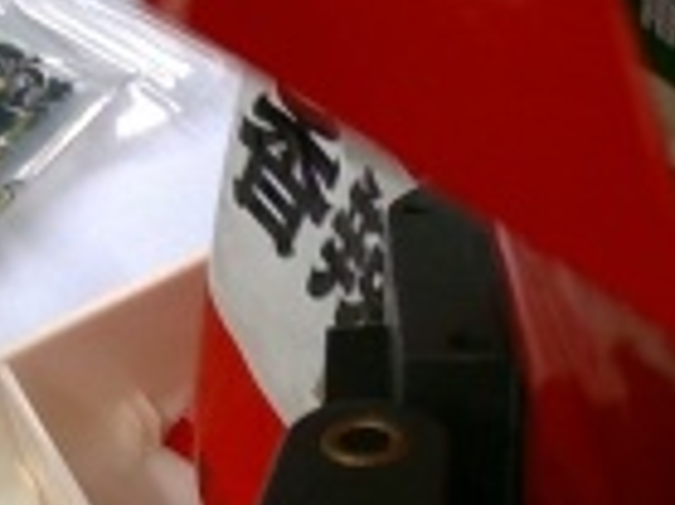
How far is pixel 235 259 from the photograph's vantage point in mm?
191

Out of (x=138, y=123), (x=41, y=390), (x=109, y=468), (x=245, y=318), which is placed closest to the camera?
(x=245, y=318)

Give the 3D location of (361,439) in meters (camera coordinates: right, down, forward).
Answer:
(0.002, 0.013, 0.074)

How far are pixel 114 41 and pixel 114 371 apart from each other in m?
0.129

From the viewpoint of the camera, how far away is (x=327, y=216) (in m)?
0.169

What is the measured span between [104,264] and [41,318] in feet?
0.073

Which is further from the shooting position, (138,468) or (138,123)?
(138,123)

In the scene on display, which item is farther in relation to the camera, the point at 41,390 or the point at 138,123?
the point at 138,123

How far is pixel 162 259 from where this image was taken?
284mm

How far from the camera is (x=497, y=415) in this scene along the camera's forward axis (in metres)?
0.080

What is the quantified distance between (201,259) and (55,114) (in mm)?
97

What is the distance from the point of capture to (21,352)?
0.665 feet

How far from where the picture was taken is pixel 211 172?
0.306 metres

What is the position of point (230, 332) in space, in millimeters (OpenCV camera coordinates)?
(-19, 14, 194)

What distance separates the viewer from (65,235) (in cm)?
28.6

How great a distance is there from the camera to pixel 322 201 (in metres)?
0.169

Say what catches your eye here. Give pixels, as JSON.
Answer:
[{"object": "red bag", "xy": [405, 26]}]
